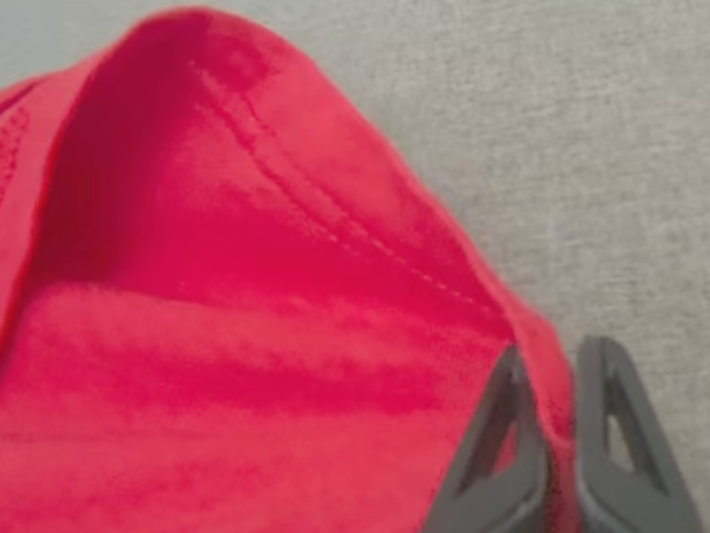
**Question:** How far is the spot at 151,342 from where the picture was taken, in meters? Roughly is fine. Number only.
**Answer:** 0.16

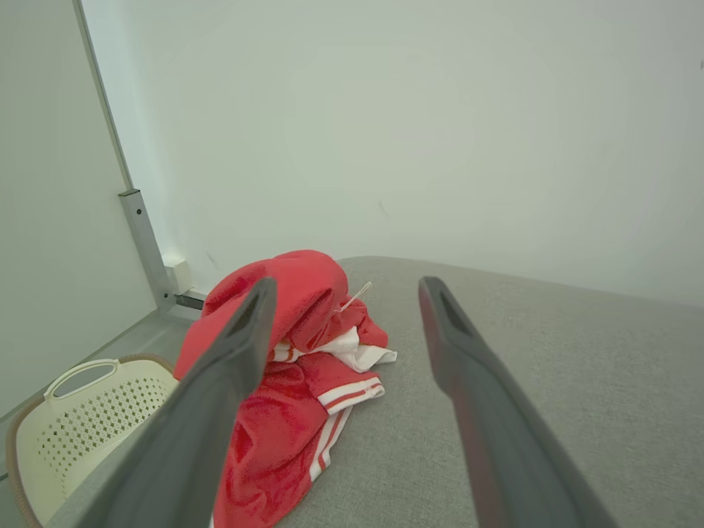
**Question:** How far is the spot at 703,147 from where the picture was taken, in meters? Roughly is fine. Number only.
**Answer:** 0.43

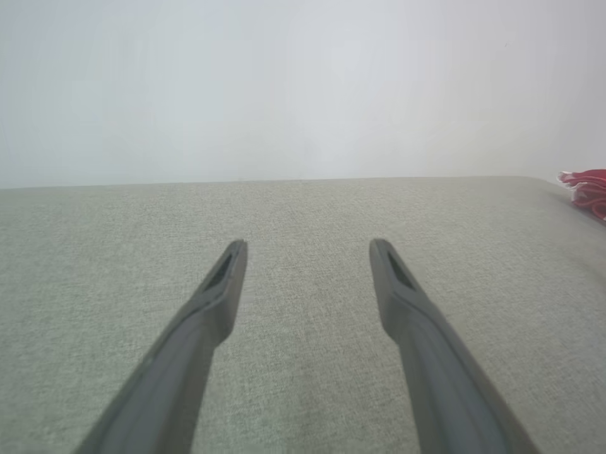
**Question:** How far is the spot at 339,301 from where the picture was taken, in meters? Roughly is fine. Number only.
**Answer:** 0.21

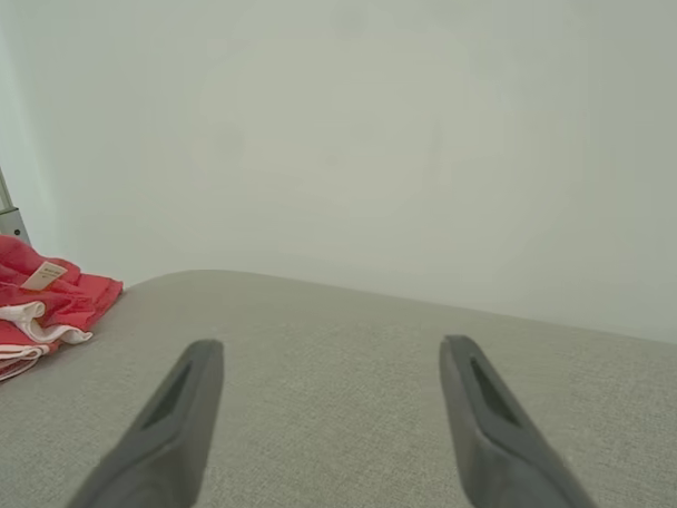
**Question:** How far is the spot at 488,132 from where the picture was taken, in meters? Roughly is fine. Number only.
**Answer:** 0.60

